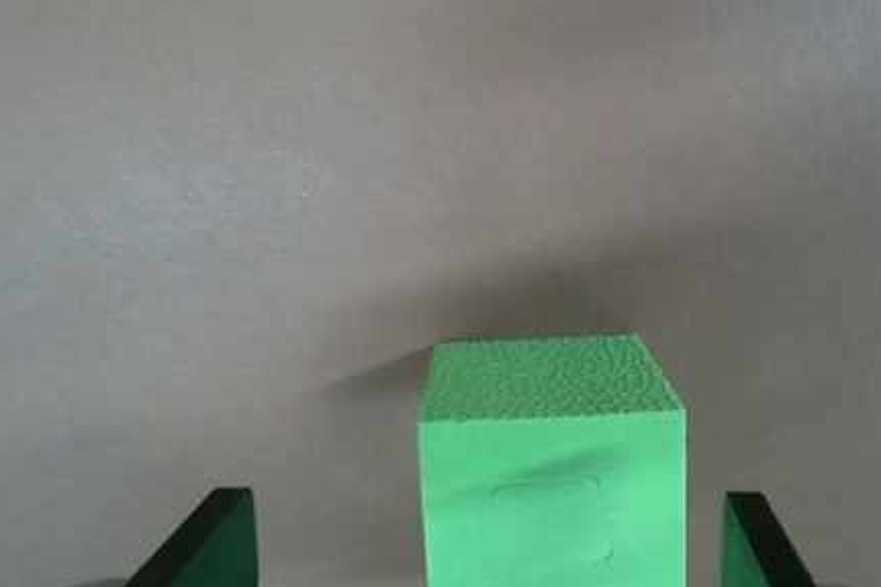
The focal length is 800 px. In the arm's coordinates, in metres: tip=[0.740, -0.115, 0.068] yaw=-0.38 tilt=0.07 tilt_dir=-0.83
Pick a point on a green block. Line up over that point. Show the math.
Green block: pixel (552, 524)
Where the gripper would land: (488, 505)
Offset right in the image ≈ 0.014 m
Offset up in the image ≈ -0.005 m
Image right, in the arm's axes = (cos(yaw), sin(yaw)) = (cos(-0.38), sin(-0.38)) = (0.929, -0.371)
Image up, in the arm's axes = (-sin(yaw), cos(yaw)) = (0.371, 0.929)
Move = offset right * image right + offset up * image up = 0.014 * (0.929, -0.371) + (-0.005) * (0.371, 0.929) = (0.011, -0.010) m
Goal = tip + move = (0.740, -0.115) + (0.011, -0.010) = (0.751, -0.125) m
Distance to move = sqrt(0.011^2 + (-0.010)^2) = 0.015 m
Lined up before moving (within 0.02 m)? 0.015 < 0.02, so yes
